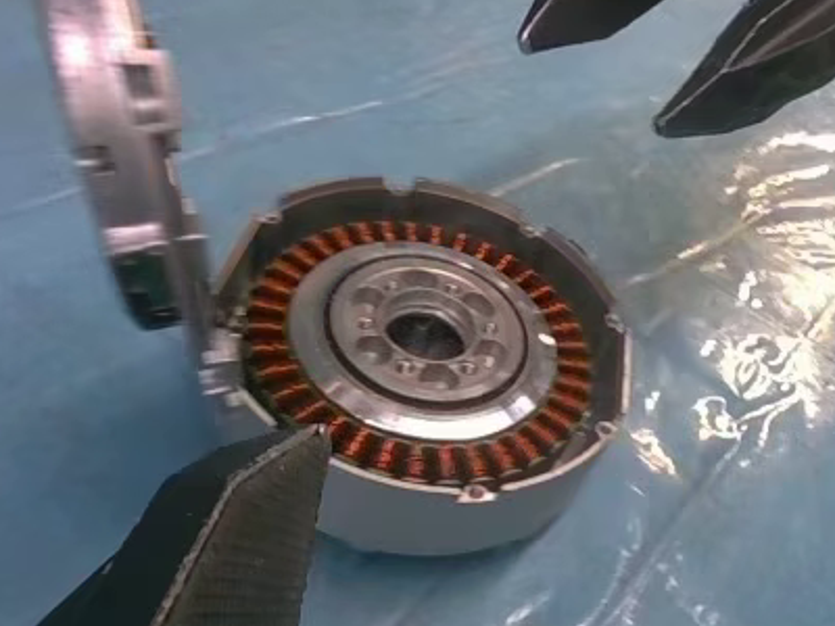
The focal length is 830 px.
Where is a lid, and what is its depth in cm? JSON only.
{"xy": [113, 76], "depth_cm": 9.6}
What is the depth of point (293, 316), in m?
0.17
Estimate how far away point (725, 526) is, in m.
0.20
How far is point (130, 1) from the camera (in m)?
0.10
